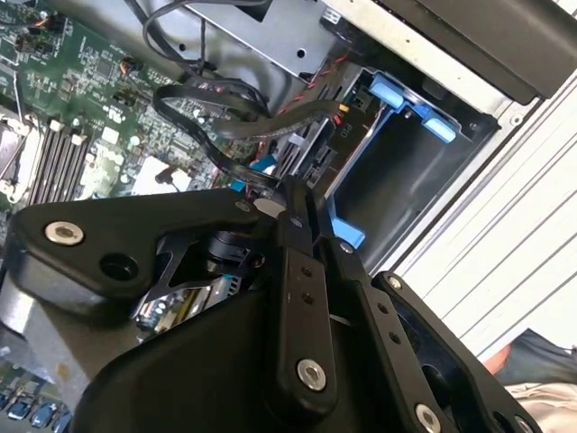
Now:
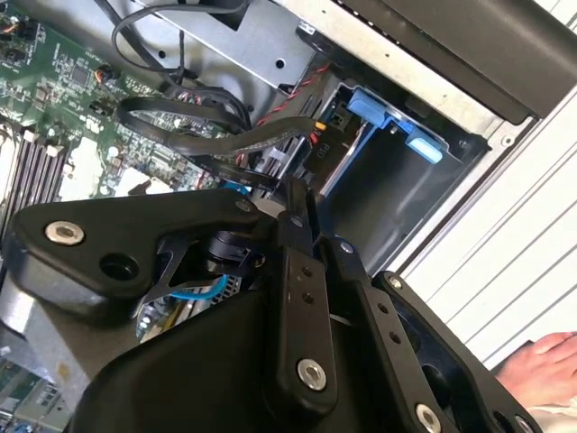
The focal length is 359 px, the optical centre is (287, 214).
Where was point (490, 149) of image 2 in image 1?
[500, 128]
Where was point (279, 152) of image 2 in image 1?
[298, 138]
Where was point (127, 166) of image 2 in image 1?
[147, 155]
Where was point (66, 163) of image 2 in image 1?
[88, 152]
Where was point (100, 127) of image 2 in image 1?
[122, 117]
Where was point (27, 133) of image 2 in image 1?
[53, 122]
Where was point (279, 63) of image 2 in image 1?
[300, 53]
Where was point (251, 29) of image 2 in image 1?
[275, 20]
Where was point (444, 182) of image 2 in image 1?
[457, 161]
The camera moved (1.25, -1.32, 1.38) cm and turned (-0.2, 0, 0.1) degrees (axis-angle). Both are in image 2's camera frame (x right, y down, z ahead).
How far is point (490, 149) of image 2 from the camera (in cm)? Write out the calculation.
Same point in image 1: (500, 128)
Lens distortion: small
Corrected for the turn = (500, 128) rotated by (0.2, 0, -0.1) degrees = (500, 126)
Shift in y = 126 − 149 = -23 px
Pixels from centre = 126 − 214 = -88 px
Depth = (focal length × move down − pixels from centre × move ahead) / shift = (359 × (-1.32) − (-88) × 1.38) / (-23) = (-473.88 − (-121.44)) / (-23) = -352.44 / (-23) = 15.3 cm
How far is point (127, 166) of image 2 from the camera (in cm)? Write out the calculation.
Same point in image 1: (147, 155)
Lens distortion: small
Corrected for the turn = (147, 155) rotated by (0.2, 0, -0.1) degrees = (147, 154)
Shift in x = 147 − 127 = 20 px
Pixels from centre = 147 − 287 = -140 px
Depth = (focal length × move right − pixels from centre × move ahead) / shift = (359 × 1.25 − (-140) × 1.38) / 20 = (448.75 − (-193.2)) / 20 = 641.95 / 20 = 32.1 cm
